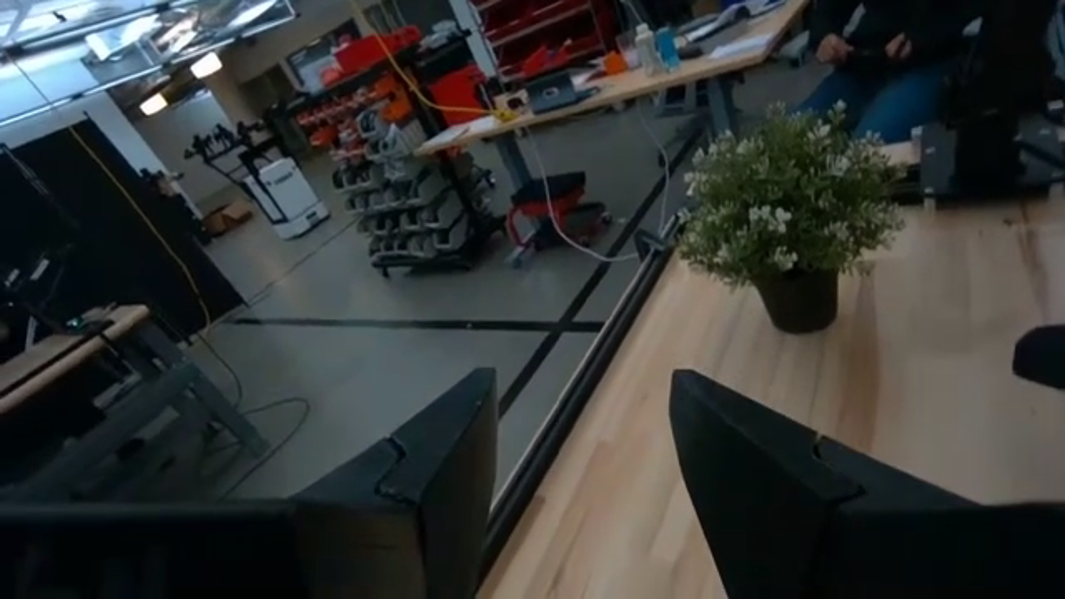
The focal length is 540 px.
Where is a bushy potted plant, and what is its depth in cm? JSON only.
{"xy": [789, 185], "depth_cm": 45.7}
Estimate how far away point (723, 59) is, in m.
1.935
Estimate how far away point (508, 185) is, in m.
3.885
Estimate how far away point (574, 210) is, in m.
3.311
